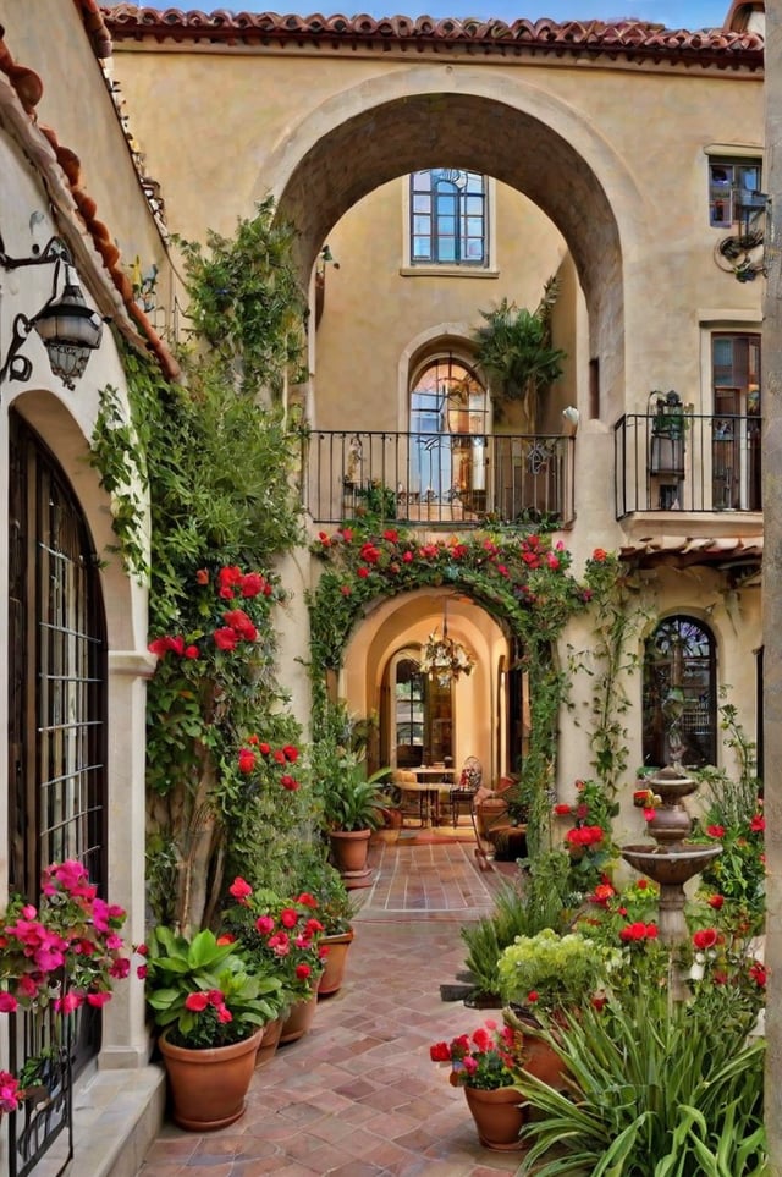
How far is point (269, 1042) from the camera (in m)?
5.531
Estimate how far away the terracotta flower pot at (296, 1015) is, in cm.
589.8
